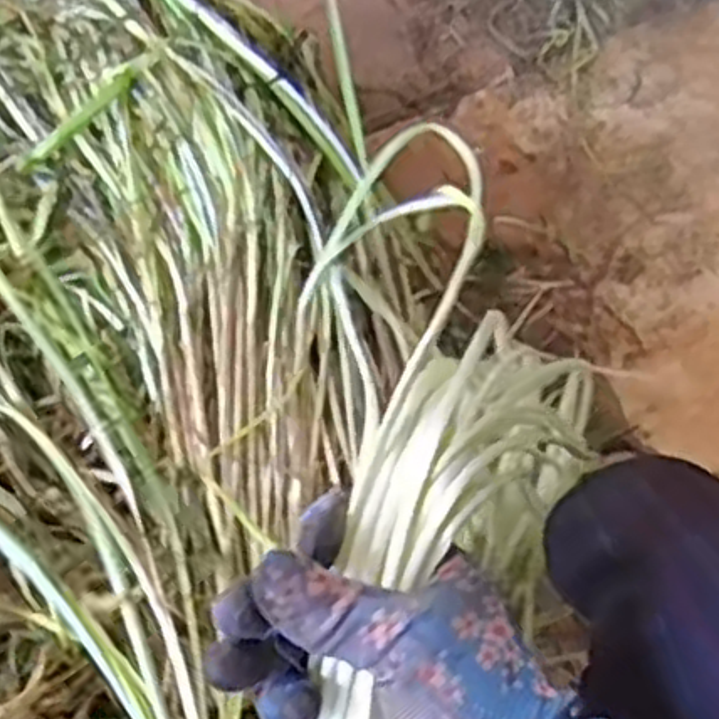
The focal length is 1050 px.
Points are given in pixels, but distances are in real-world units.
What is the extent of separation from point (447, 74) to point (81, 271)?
46.6 cm

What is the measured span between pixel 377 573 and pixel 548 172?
0.67 meters

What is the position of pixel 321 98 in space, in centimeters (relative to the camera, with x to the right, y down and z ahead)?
(-2.6, -17.7, 75.3)

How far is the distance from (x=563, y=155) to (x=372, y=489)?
66.5cm

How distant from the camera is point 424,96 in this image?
3.237 ft

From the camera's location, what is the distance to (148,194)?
26.24 inches

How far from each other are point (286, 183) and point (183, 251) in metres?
0.07

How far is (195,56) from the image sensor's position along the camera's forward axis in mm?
706

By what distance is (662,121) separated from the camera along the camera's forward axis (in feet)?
3.20

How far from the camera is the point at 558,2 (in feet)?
3.42

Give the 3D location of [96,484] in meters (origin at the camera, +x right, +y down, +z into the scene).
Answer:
(-0.150, 0.073, 0.602)

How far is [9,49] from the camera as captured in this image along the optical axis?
78.8cm

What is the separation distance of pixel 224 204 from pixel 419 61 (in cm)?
42.8

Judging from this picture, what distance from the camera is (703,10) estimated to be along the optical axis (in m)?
1.05

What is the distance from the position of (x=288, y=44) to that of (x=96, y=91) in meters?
0.14

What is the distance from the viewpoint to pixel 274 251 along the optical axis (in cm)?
62.8

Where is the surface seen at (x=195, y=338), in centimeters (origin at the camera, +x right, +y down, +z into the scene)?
(-9.4, -1.0, 61.4)

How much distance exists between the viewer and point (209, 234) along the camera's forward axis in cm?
63.5
